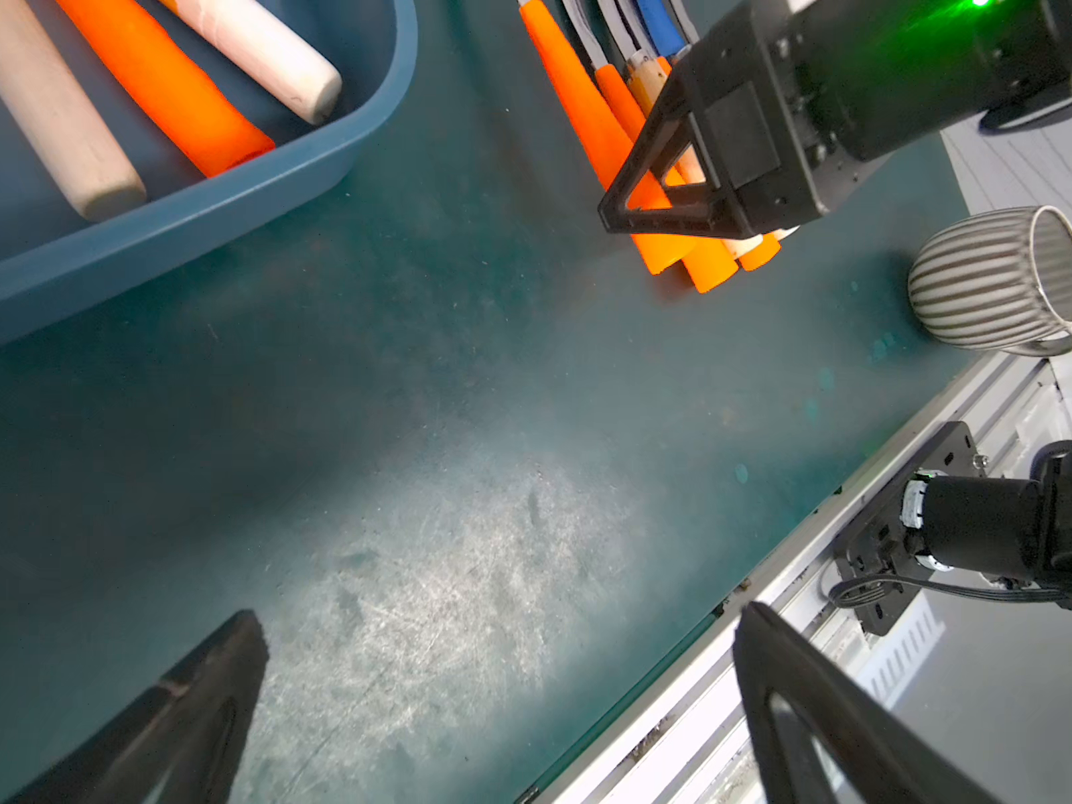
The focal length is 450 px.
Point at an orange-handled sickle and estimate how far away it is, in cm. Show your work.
Position in the image: (170, 88)
Opposite edges: (136, 102), (185, 55)
Size in pixels = √((185 - 136)² + (102 - 55)²) = 68 px
Actual size ≈ 2.7 cm
Depth = focal length × actual size / size in pixels = 450 × 2.7 / 68 = 17.9 cm
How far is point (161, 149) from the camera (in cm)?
18.9
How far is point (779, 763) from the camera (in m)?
0.078
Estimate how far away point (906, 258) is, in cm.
40.3
